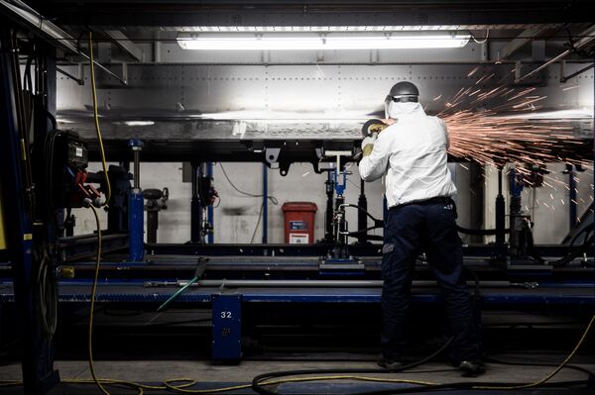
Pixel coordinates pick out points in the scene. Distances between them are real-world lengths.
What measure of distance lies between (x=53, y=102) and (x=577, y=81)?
4.88m

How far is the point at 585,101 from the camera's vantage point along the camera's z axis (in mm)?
4867

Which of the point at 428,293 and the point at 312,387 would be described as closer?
the point at 312,387

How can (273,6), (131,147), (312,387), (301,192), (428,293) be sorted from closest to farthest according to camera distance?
(273,6) < (312,387) < (428,293) < (131,147) < (301,192)

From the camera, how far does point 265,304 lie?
411 centimetres

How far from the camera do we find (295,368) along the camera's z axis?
3.72m

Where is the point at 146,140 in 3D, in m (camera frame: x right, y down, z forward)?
(-1.51, -0.57, 4.73)

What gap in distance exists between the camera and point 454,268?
340 centimetres

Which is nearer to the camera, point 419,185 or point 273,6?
point 273,6

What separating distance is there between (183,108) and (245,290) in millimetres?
2105

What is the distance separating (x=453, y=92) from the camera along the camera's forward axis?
4.89m

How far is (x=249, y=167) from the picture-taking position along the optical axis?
962 centimetres

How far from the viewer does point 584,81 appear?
4.94m

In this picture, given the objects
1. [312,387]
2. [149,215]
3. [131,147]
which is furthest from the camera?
[149,215]

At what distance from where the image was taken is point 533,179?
5.29 meters

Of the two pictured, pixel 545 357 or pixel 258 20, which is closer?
pixel 258 20

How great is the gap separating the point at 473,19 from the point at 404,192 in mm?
1231

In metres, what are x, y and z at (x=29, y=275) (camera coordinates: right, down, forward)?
(-1.49, 0.44, 2.64)

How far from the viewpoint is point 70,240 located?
4.86 m

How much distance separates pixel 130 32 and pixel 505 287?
14.4 ft

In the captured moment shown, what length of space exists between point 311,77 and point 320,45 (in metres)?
0.83

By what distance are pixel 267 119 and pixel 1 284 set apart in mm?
2838

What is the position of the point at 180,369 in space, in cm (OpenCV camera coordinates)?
(-91, 135, 370)
